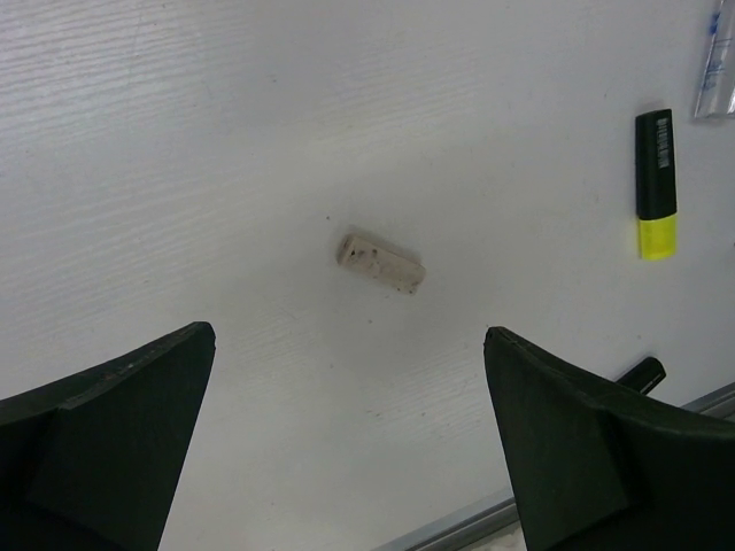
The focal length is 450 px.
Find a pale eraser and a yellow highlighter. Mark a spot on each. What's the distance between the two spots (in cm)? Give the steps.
Pale eraser: at (369, 258), depth ≈ 27.4 cm
Yellow highlighter: at (655, 126), depth ≈ 29.6 cm
Gap across the image ≈ 21.1 cm
Depth gap = 29.6 - 27.4 = 2.2 cm
Total distance = √(gap across the image² + depth gap²) = √(21.1² + 2.2²) = 21.2 cm
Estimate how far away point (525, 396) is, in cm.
11.1
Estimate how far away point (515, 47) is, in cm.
26.7
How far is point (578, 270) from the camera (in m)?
0.33
